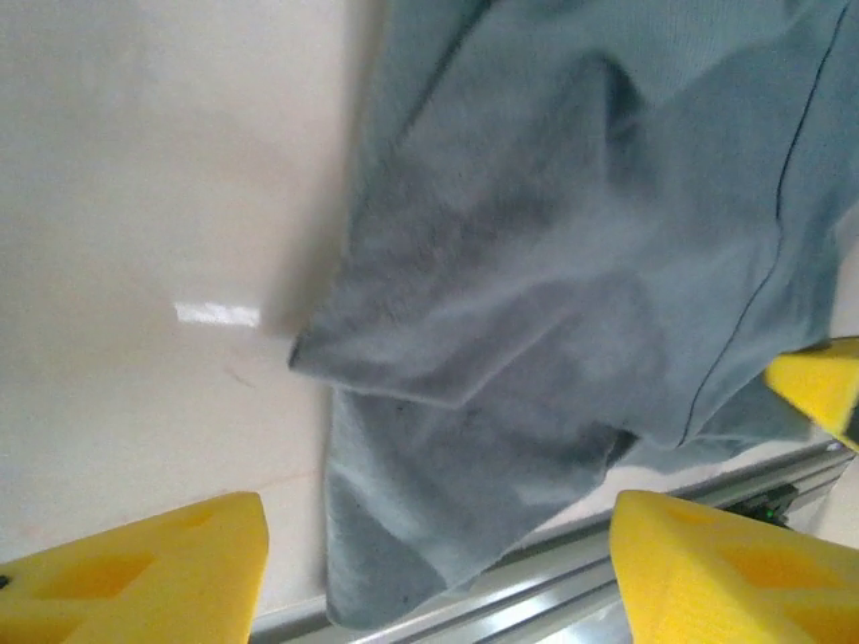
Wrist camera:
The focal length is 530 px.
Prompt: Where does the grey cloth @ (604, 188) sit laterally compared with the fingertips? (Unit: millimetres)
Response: 44 mm to the right

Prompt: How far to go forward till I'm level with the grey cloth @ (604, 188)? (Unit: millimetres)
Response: 71 mm

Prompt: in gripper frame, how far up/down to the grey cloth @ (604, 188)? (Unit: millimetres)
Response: 43 mm up

